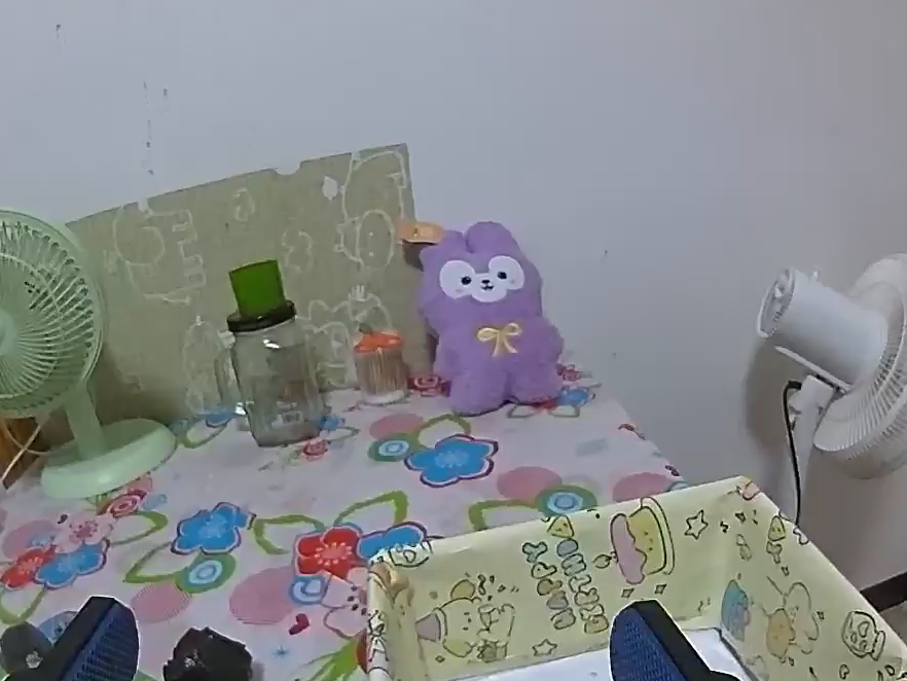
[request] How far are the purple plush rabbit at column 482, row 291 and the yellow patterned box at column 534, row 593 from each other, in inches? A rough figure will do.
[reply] 17 inches
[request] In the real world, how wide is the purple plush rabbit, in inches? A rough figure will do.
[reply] 5 inches
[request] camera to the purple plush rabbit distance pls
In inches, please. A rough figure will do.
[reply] 25 inches
